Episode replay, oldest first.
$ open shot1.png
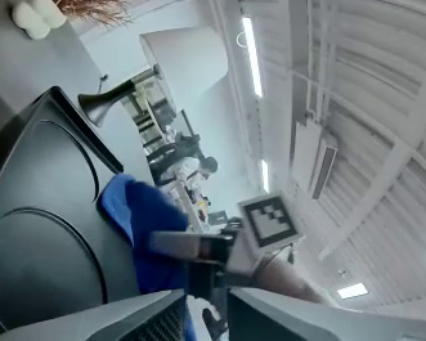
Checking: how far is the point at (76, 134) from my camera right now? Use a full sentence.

In this image, the depth of the point at (76, 134) is roughly 0.180 metres.

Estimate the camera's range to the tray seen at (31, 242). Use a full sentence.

From where the picture was taken, the tray seen at (31, 242) is about 0.077 metres away.

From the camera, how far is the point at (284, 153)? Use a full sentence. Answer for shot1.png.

The point at (284, 153) sits 3.736 metres from the camera.

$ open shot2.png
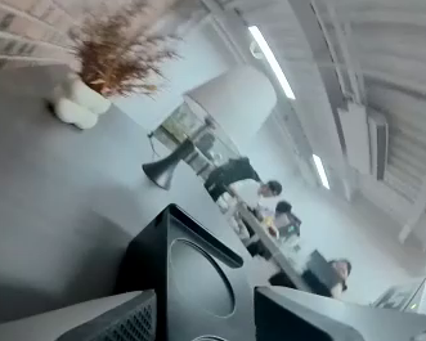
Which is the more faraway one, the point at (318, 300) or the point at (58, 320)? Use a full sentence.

Looking at the point at (318, 300) and the point at (58, 320), the one further back is the point at (318, 300).

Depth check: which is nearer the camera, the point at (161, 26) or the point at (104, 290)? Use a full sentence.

In the depth comparison of the point at (161, 26) and the point at (104, 290), the closer one is the point at (104, 290).

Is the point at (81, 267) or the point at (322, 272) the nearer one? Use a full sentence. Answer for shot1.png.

Between the point at (322, 272) and the point at (81, 267), the nearer to the camera turns out to be the point at (81, 267).

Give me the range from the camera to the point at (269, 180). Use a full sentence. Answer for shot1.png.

As far as I can tell, the point at (269, 180) is 4.749 metres from the camera.

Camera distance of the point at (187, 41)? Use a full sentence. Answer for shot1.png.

Looking through the camera, the point at (187, 41) is about 0.398 metres away.

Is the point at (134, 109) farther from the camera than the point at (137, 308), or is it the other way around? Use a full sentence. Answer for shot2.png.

Of the point at (134, 109) and the point at (137, 308), the one sitting further away is the point at (134, 109).

